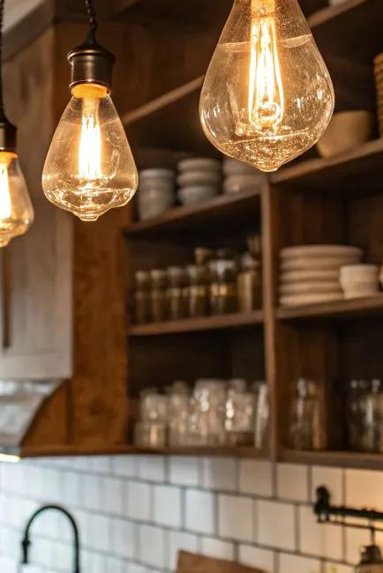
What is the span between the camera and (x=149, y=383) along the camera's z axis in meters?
2.73

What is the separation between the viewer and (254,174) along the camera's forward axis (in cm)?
232

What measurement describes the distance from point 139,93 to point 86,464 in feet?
4.11

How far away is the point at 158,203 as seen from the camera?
2.64 metres

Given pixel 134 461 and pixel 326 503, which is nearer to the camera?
pixel 326 503

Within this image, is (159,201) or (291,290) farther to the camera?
(159,201)

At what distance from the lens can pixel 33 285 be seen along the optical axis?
283cm

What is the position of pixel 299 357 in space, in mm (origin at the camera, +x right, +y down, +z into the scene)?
(240, 158, 2165)

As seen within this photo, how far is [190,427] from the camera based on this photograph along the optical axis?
2.45 metres

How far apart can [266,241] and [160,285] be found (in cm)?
56

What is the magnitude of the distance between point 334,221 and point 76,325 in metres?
0.78

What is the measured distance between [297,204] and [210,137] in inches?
44.7

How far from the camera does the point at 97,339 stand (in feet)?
8.72

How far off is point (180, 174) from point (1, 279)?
0.74 m

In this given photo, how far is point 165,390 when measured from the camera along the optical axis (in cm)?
265

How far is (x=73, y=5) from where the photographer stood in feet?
9.05

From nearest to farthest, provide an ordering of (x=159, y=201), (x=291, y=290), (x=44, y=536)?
1. (x=291, y=290)
2. (x=159, y=201)
3. (x=44, y=536)

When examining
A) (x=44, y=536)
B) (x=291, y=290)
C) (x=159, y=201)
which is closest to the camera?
(x=291, y=290)

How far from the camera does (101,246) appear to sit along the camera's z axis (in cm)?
269

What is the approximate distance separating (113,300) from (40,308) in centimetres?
23

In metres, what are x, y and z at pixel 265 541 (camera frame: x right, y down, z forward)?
(0.19, 0.65, 2.46)

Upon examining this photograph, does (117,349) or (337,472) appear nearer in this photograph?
(337,472)

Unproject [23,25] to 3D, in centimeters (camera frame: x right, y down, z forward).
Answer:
(-50, -78, 289)
